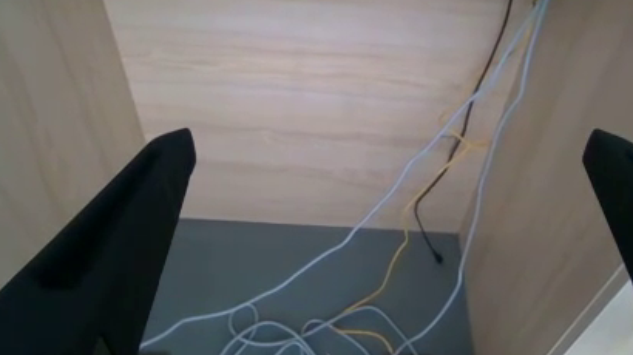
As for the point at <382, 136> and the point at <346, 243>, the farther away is the point at <346, 243>.
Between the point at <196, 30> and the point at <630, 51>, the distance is 69.2 centimetres.
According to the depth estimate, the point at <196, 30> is 95.0 centimetres from the camera.
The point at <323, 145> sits 113.5 centimetres from the camera.
